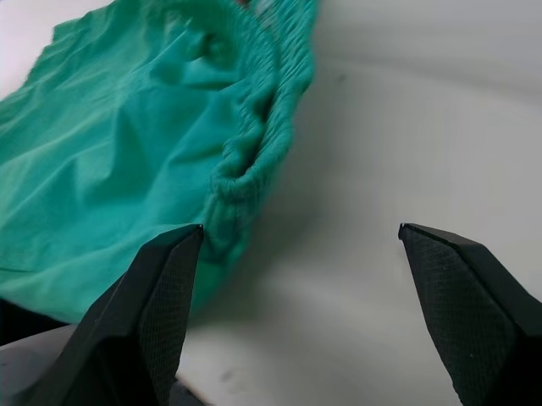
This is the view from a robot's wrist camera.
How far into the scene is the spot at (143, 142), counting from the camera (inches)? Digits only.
6.3
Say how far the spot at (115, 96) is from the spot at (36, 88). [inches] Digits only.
4.2
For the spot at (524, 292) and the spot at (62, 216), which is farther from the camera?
spot at (62, 216)
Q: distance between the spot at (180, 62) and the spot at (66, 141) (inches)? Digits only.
3.3
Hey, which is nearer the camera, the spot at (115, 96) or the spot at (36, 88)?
spot at (115, 96)
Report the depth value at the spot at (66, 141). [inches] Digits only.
7.7
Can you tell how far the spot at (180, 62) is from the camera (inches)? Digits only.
7.2
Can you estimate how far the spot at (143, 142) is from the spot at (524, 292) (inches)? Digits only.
6.0
